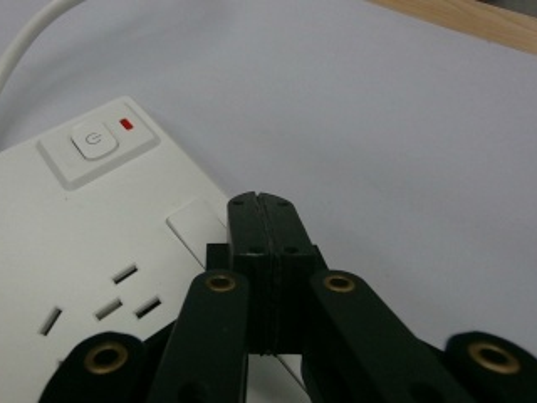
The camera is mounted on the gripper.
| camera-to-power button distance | 13.2 cm. |
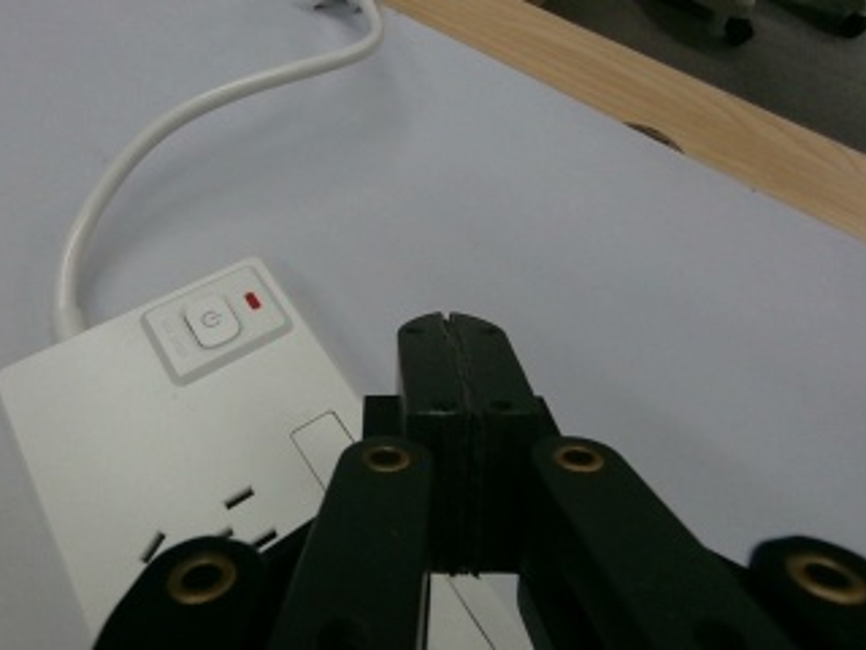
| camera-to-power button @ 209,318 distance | 17.6 cm. |
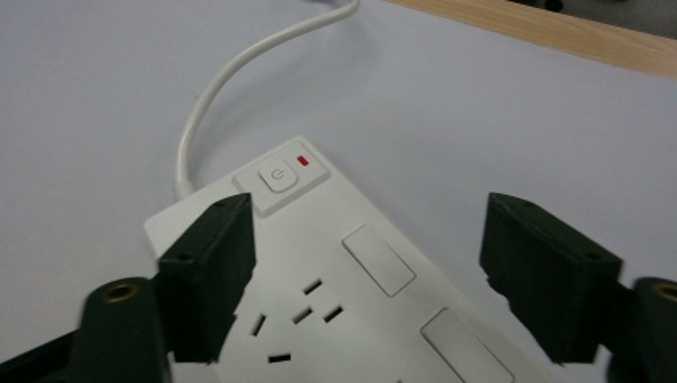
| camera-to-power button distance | 15.7 cm. |
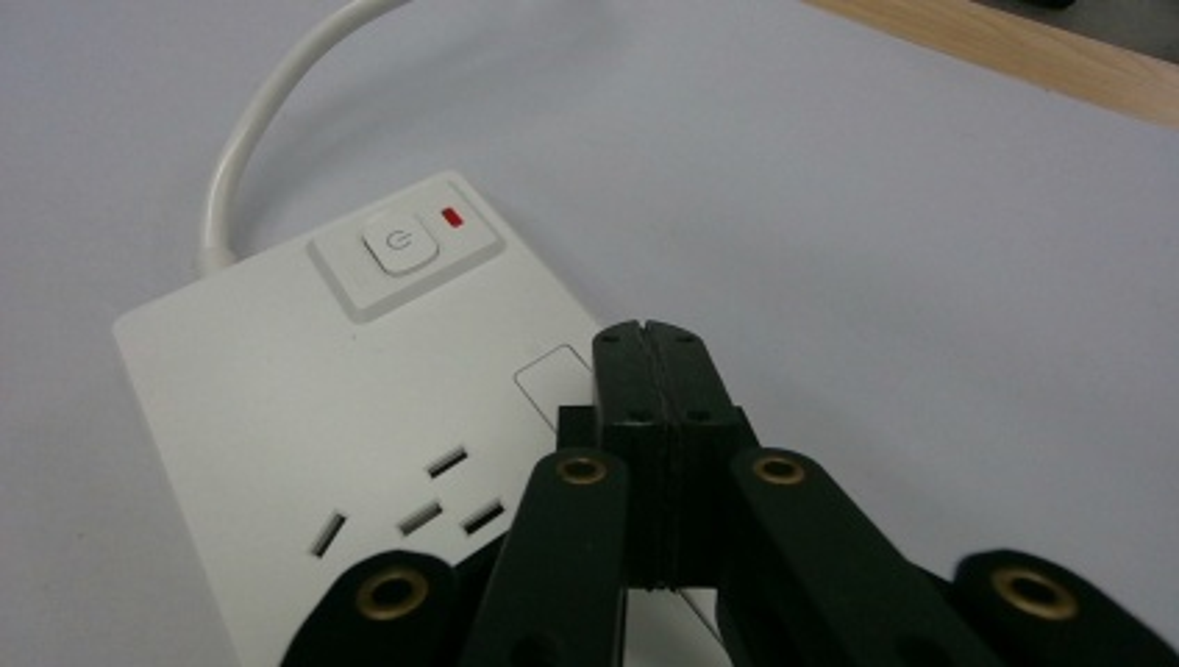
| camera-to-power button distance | 13.6 cm. |
